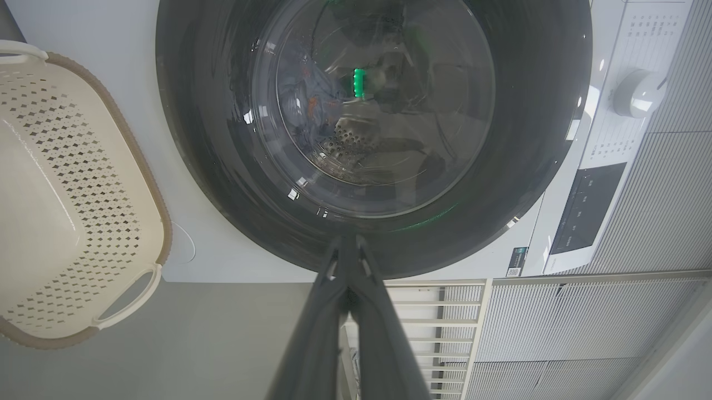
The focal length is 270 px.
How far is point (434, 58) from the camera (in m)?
0.32
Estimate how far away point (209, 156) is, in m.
0.34
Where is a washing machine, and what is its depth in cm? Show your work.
Pixel: (421, 124)
Opposite edges: (174, 140), (639, 140)
Size in pixels = 639 - 174 = 465 px
Physical size: about 63.6 cm
Depth = focal length * physical size / size in pixels = 270 * 63.6 / 465 = 36.9 cm
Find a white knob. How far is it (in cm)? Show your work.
Pixel: (638, 96)
Opposite edges: (635, 117), (645, 70)
Size in pixels = sqrt((645 - 635)^2 + (117 - 70)^2) = 48 px
Physical size: about 5.8 cm
Depth = focal length * physical size / size in pixels = 270 * 5.8 / 48 = 32.6 cm
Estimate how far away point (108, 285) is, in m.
0.36
